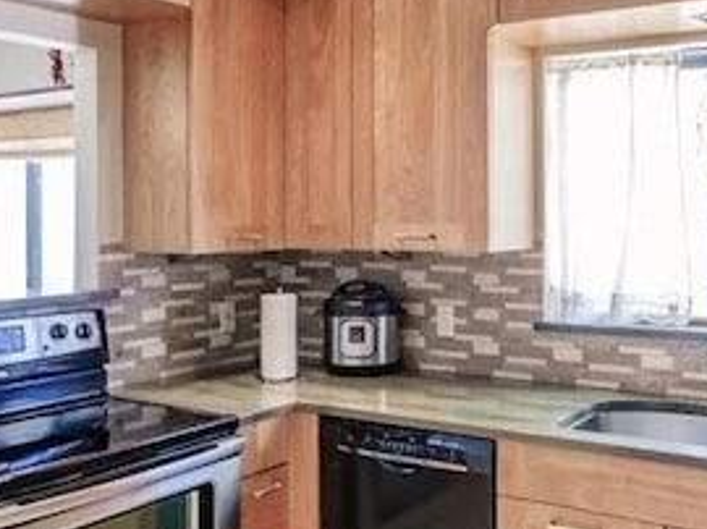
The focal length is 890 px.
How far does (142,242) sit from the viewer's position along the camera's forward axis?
2964mm

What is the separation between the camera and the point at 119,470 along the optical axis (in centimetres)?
218

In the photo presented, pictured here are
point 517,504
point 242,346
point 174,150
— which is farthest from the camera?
point 242,346

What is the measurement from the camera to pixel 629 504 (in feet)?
7.02

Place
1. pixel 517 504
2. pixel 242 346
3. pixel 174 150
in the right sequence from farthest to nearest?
pixel 242 346, pixel 174 150, pixel 517 504

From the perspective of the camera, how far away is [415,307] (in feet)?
10.5

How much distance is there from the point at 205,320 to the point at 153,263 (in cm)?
30

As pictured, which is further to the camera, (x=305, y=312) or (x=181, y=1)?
(x=305, y=312)

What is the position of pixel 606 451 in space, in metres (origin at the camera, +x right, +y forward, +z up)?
(0.63, 2.16, -0.46)

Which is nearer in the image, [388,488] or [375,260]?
[388,488]

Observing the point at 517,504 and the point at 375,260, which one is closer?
the point at 517,504

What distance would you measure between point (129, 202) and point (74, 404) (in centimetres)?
67

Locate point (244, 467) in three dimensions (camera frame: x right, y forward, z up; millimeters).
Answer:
(-297, 2599, -571)

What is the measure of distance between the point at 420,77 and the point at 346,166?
401mm

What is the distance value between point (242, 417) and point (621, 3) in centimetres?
154

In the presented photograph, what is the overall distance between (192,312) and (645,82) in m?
1.72

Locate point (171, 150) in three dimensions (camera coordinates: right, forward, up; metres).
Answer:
(-0.56, 2.87, 0.36)

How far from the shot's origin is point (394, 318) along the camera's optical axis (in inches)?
124

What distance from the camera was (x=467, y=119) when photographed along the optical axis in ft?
8.93

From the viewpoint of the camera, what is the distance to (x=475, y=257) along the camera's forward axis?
10.1ft

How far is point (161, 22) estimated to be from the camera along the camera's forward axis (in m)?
2.87

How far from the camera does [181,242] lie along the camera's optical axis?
9.41 ft

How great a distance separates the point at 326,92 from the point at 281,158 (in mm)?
286
